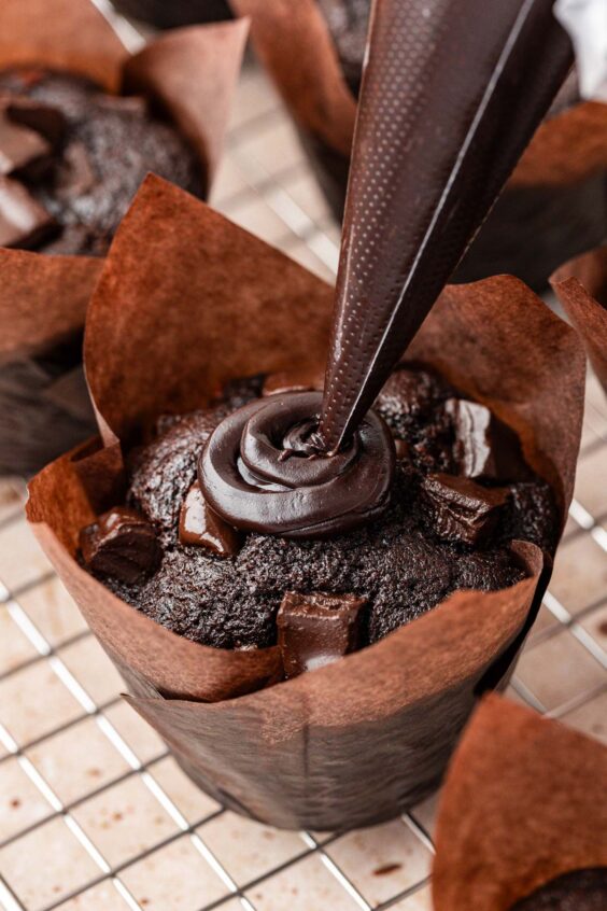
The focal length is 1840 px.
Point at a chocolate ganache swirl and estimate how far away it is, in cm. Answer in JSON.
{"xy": [295, 470], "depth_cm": 27.1}
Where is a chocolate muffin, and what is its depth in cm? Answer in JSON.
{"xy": [362, 562], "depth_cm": 27.8}
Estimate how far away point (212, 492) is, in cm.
27.5
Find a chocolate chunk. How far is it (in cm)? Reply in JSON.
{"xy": [316, 629], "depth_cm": 26.9}
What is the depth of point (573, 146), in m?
0.339
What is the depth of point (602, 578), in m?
0.340
